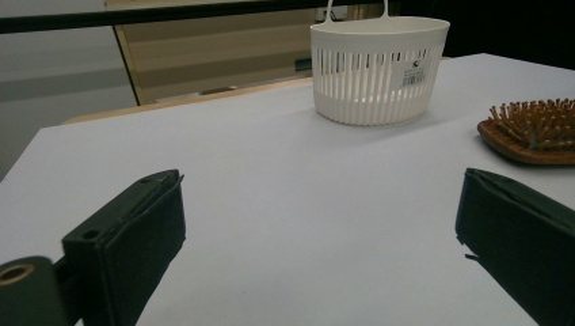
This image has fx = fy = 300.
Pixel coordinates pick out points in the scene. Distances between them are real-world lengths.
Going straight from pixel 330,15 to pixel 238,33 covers 115.5 centimeters.
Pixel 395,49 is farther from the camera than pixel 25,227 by 7.0 centimeters.
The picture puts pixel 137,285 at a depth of 6.8 centimeters.
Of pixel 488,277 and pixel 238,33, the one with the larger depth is pixel 238,33.
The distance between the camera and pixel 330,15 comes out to 35.4 centimeters.
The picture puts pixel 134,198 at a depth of 7.3 centimeters.
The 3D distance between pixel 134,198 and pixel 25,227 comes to 21.8 centimeters.
